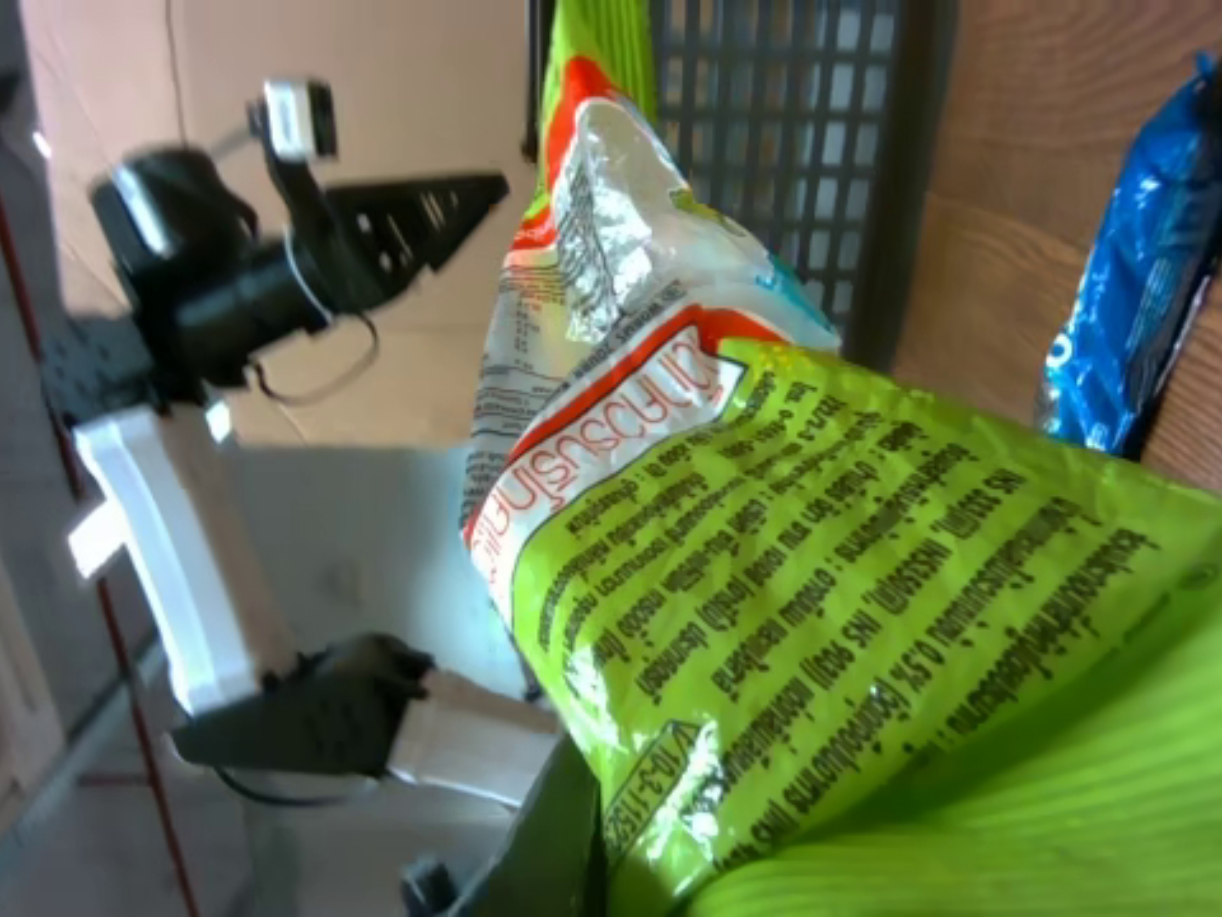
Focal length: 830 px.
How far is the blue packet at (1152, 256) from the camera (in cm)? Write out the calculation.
Physical span ≈ 4.3 cm
Endpoints: (1099, 234), (1207, 280)
Span in pixels = sqrt((1207 - 1099)^2 + (280 - 234)^2) = 117 px
Depth = focal length * physical span / span in pixels = 830 * 4.3 / 117 = 30.5 cm
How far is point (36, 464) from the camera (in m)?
2.50
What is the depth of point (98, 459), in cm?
47.5
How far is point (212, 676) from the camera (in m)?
0.49
